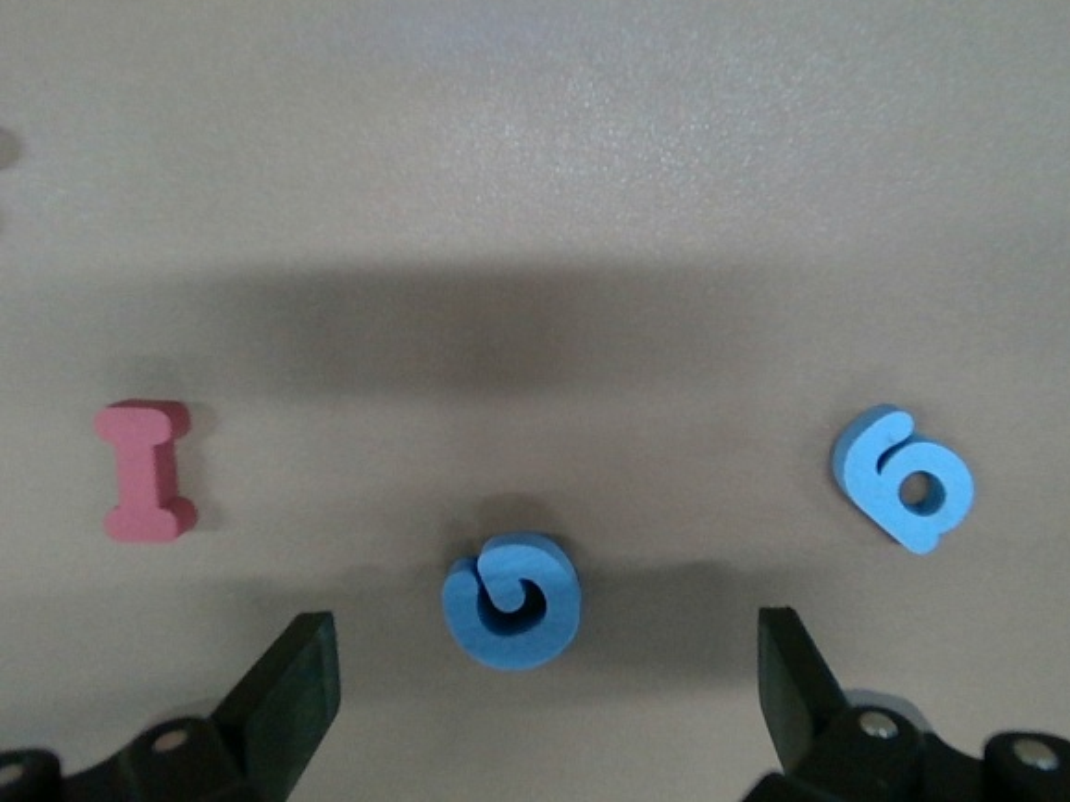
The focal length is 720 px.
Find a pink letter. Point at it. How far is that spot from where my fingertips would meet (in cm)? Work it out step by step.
Where the fingertips would meet: pixel (549, 621), depth ≈ 16.4 cm
Pink letter: pixel (141, 430), depth ≈ 15.8 cm
Ahead = object depth - fingertip depth = 15.8 - 16.4 = -0.6 cm
Right of the fingertips ≈ -9.0 cm
Down from the fingertips ≈ -4.4 cm
Straight-line distance = √(ahead² + right² + down²) = √((-0.6)² + (-9.0)² + (-4.4)²) = 10.0 cm
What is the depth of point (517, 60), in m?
0.153
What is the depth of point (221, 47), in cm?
15.0
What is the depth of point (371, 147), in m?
0.155
